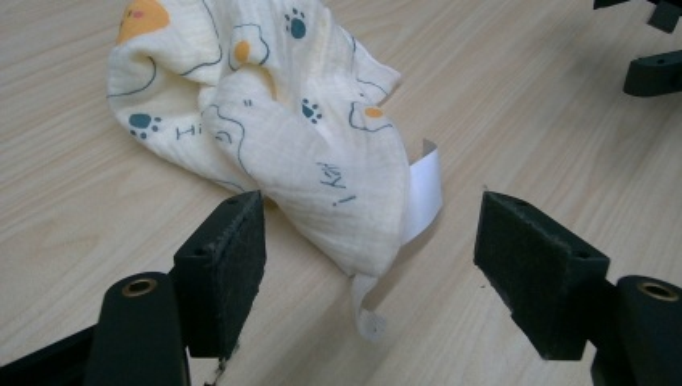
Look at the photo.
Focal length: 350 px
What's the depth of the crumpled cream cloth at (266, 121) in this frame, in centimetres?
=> 15.5cm.
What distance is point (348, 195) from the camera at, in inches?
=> 5.8in.
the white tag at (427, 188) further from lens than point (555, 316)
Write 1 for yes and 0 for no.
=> 1
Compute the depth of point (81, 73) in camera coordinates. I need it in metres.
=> 0.208m.
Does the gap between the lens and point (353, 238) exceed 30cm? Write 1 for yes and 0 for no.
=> 0
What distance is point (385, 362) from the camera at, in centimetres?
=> 14.4cm.
